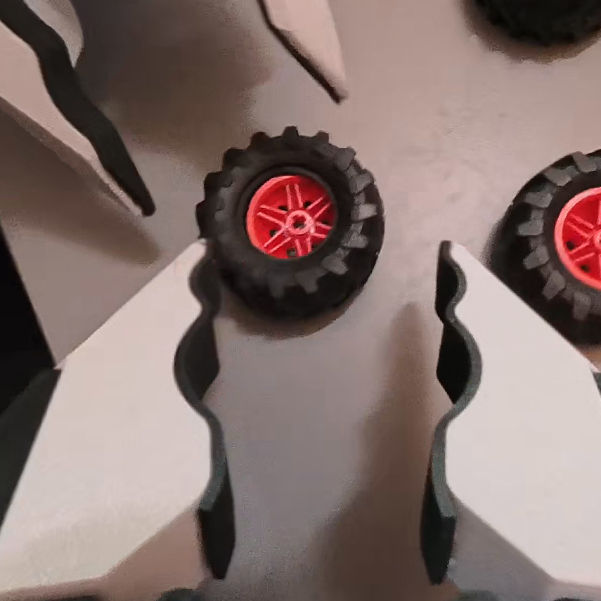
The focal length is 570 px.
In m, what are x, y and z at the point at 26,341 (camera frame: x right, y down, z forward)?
(-0.113, 0.018, 0.243)

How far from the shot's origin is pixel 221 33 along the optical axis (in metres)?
0.208

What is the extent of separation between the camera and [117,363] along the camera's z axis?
0.308 ft

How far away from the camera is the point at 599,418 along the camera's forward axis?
0.263 ft

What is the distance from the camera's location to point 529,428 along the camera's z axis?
0.260 feet

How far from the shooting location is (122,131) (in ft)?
0.672

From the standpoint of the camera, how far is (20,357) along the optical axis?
242 mm

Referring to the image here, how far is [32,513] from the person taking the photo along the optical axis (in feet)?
0.231

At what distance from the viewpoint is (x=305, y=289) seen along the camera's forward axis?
0.528 ft

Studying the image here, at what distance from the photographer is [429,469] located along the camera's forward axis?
0.561ft
